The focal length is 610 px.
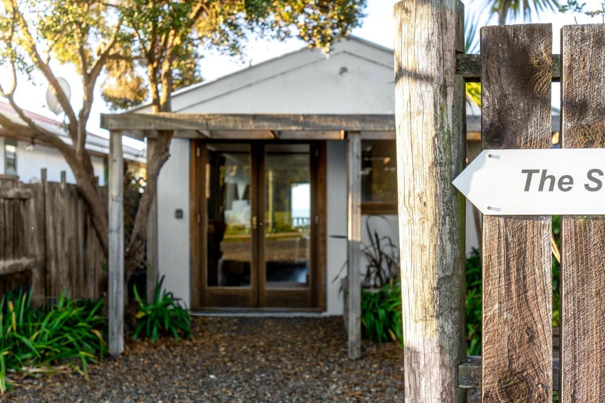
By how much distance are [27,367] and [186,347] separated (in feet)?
5.26

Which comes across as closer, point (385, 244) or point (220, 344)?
point (220, 344)

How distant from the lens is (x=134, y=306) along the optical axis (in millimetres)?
6522

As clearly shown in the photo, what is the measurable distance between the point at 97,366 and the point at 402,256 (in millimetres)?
4433

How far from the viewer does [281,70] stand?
807 centimetres

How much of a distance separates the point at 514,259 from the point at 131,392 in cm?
391

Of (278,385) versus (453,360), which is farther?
(278,385)

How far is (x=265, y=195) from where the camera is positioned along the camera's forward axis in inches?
326

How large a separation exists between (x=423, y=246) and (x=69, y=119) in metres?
5.57

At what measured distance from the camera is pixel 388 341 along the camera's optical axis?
21.1 ft

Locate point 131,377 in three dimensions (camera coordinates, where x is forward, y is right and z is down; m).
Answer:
(5.25, -1.46, 1.50)

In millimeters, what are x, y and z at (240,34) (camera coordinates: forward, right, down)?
(7005, -708, -1912)

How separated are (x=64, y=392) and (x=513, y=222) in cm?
417

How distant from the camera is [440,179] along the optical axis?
181 centimetres

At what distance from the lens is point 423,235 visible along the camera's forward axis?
6.01 feet

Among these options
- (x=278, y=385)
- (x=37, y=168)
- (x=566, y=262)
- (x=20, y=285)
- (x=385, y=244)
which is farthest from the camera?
(x=37, y=168)

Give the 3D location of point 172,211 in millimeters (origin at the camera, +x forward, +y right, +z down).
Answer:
(8180, -1725, 140)

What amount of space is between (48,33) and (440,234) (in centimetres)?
485

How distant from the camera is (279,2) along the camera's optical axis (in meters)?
6.52

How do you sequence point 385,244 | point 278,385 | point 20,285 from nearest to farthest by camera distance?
point 278,385
point 20,285
point 385,244

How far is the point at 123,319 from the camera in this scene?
6194mm

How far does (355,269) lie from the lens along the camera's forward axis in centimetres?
582

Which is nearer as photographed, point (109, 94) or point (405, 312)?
point (405, 312)
